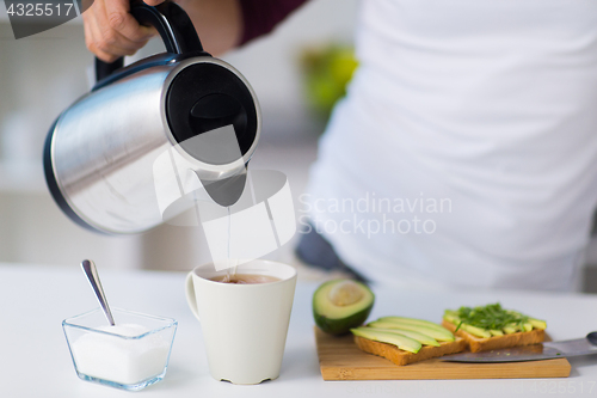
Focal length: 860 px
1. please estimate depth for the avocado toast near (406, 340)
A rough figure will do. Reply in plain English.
The estimated depth of the avocado toast near (406, 340) from the camera is 77 centimeters.
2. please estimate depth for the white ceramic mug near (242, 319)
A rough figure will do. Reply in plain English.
The estimated depth of the white ceramic mug near (242, 319) from the camera is 72 centimeters.
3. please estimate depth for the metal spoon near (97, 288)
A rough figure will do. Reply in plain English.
The estimated depth of the metal spoon near (97, 288) from the camera is 77 centimeters.
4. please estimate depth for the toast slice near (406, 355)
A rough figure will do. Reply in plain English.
The estimated depth of the toast slice near (406, 355) from the camera is 75 centimeters.
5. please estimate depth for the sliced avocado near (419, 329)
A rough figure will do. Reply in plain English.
The estimated depth of the sliced avocado near (419, 329) from the camera is 81 centimeters.
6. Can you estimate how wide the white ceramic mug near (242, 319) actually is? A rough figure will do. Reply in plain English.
Edge to edge, the white ceramic mug near (242, 319) spans 10 centimeters.
